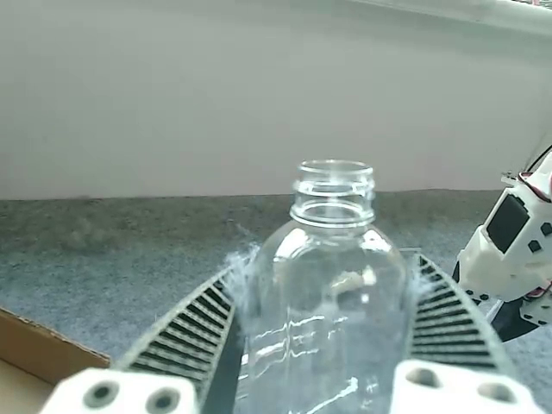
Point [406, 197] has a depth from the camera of 549 mm.
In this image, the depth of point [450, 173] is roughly 587 mm.
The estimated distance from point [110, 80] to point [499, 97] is 501 mm.
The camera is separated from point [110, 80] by 389 mm.
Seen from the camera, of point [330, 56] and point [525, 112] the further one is point [525, 112].
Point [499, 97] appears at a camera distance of 544 mm.
